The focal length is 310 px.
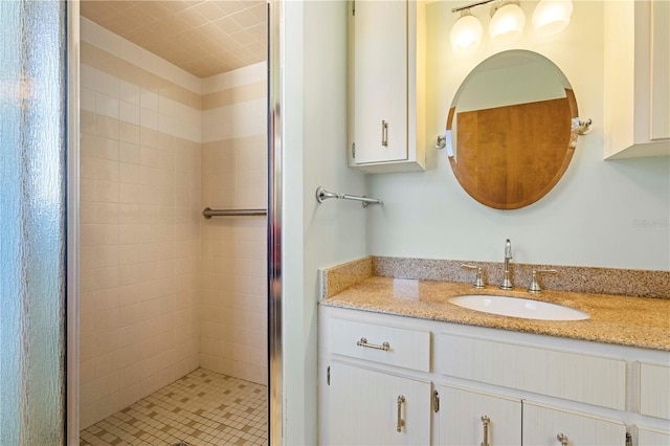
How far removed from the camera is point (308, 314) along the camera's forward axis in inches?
44.2

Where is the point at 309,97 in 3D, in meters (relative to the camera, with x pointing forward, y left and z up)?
(1.13, 0.09, 0.46)

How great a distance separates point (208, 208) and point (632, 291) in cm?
220

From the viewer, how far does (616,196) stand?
1.18 m

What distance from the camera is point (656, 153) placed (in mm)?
1073

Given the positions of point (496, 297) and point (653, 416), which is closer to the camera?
point (653, 416)

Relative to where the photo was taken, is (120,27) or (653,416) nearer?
(653,416)

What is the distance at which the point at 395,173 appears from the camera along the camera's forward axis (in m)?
1.54

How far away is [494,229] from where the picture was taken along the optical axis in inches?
53.8

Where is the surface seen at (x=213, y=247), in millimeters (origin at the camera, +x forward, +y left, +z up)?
(2074, 824, -166)

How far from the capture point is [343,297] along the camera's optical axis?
116cm

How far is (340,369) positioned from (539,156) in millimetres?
1176

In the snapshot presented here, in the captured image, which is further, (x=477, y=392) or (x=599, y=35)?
(x=599, y=35)

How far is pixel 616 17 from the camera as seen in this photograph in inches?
42.2

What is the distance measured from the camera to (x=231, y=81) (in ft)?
6.63

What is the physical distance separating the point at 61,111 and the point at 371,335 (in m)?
1.01

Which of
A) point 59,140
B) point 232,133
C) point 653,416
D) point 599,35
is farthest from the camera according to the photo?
point 232,133

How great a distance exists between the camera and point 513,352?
88 cm

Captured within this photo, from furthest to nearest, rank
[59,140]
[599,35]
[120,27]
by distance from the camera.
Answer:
[120,27] → [599,35] → [59,140]

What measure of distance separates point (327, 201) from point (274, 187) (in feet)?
0.74

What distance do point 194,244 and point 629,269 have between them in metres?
2.25

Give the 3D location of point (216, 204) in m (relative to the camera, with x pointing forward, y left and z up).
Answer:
(2.07, 0.80, 0.12)

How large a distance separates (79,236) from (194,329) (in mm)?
1567
